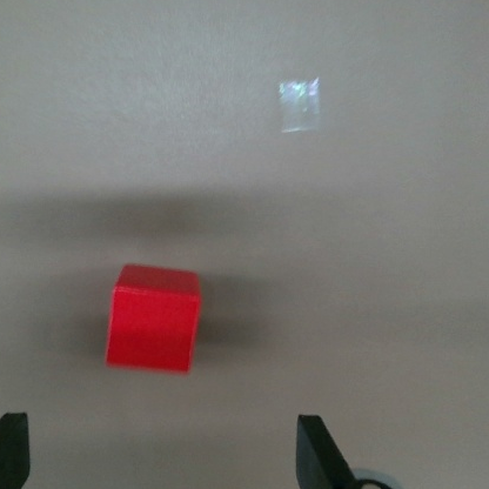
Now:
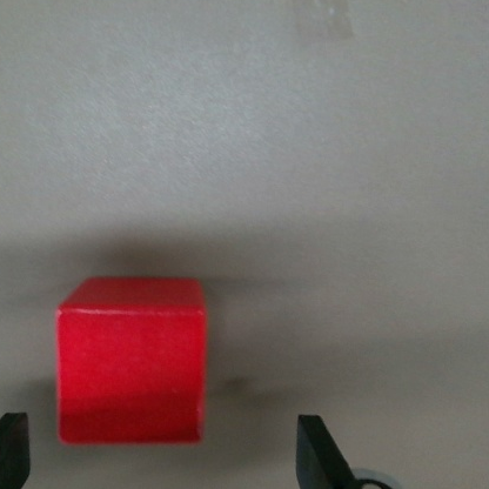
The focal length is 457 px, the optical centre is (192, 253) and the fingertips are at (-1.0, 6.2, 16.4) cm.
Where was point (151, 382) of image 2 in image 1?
[164, 336]
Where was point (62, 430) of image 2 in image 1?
[108, 358]
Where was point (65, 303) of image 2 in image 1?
[117, 283]
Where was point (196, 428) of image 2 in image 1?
[187, 365]
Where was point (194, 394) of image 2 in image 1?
[188, 346]
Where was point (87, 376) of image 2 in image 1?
[127, 330]
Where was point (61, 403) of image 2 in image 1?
[109, 343]
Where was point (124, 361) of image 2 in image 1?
[150, 322]
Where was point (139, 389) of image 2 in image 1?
[156, 339]
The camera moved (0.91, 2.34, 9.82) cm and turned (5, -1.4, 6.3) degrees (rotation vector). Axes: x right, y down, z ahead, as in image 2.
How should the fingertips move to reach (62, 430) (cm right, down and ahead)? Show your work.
Same point in image 1: (108, 358)
Lens distortion: small
Corrected for the turn = (108, 358) rotated by (-5, 1.4, -6.3) degrees = (132, 409)
Shift in x = 132 - 62 = 70 px
Pixels from centre = 132 - 192 = -60 px
Depth = (focal length * move right - pixels from centre * move ahead) / shift = (457 * 0.91 - (-60) * 9.82) / 70 = (415.87 - (-589.2)) / 70 = 1005.07 / 70 = 14.4 cm
Right of the camera = (x - centre x) * depth / focal length = (62 - 192) * 14.4 / 457 = -4.1 cm
Down from the camera = (y - centre y) * depth / focal length = (430 - 253) * 14.4 / 457 = 5.6 cm
Offset = (right, down, depth) - fingertips = (-4.1, 5.6, 14.4) - (-1.0, 6.2, 16.4) = (-3.1, -0.6, -2.0) cm
Between the fingers? maybe
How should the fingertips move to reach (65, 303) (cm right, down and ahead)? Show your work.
Same point in image 1: (117, 283)
Lens distortion: small
Corrected for the turn = (117, 283) rotated by (-5, 1.4, -6.3) degrees = (134, 331)
Shift in x = 134 - 65 = 69 px
Pixels from centre = 134 - 192 = -58 px
Depth = (focal length * move right - pixels from centre * move ahead) / shift = (457 * 0.91 - (-58) * 9.82) / 69 = (415.87 - (-569.56)) / 69 = 985.43 / 69 = 14.3 cm
Right of the camera = (x - centre x) * depth / focal length = (65 - 192) * 14.3 / 457 = -4.0 cm
Down from the camera = (y - centre y) * depth / focal length = (303 - 253) * 14.3 / 457 = 1.6 cm
Offset = (right, down, depth) - fingertips = (-4.0, 1.6, 14.3) - (-1.0, 6.2, 16.4) = (-3.0, -4.6, -2.1) cm
Between the fingers? no
